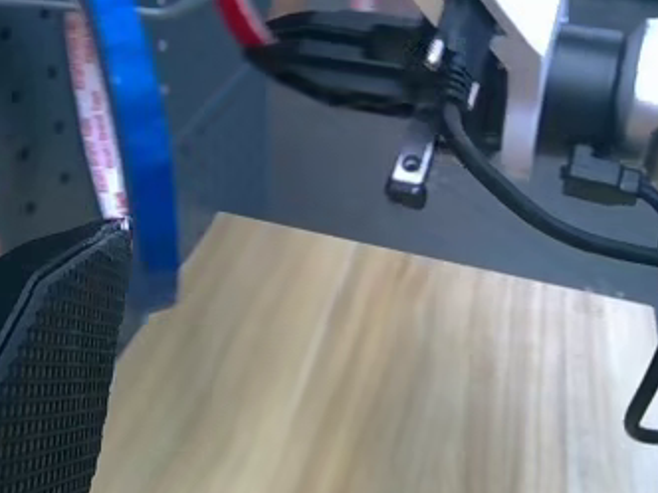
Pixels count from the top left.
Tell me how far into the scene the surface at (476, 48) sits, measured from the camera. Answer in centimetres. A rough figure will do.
22 cm
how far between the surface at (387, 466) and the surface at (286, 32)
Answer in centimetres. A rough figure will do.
21 cm
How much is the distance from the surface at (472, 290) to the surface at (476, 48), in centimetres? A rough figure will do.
29 cm
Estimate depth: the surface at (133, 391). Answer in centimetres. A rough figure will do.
41 cm
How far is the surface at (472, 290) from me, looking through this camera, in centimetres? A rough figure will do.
49 cm
